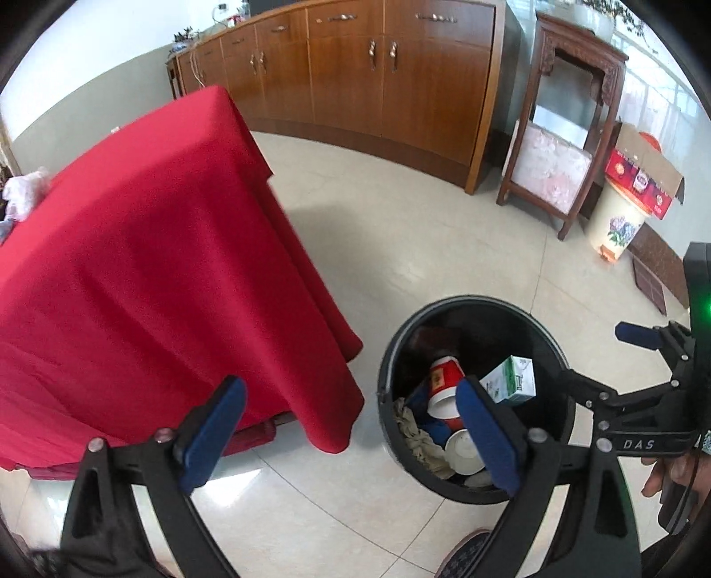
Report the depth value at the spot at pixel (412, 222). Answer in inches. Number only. 30.4
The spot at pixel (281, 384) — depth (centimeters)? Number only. 22.5
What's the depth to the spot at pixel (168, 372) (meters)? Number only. 0.185
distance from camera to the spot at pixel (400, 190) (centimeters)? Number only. 87.8
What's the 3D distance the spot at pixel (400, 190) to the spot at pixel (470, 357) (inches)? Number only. 26.7
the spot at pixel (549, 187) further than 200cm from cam nope
